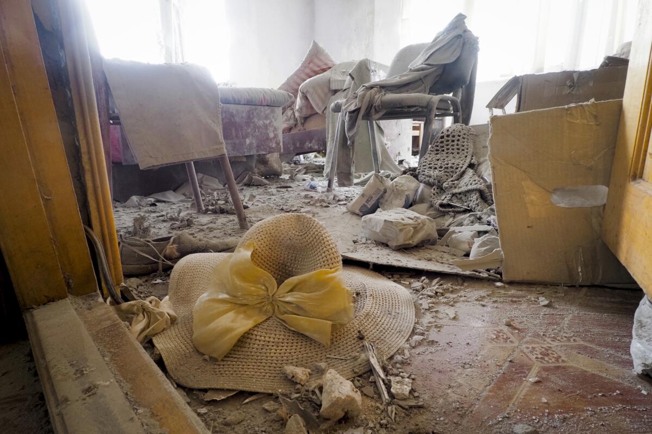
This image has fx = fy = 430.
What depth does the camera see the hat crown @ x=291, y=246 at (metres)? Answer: 0.764 metres
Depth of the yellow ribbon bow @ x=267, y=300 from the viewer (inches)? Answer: 28.1 inches
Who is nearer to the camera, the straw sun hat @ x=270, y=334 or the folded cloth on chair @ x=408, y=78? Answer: the straw sun hat
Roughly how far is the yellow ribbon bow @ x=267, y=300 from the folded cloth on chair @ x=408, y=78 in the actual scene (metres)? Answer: 1.273 metres
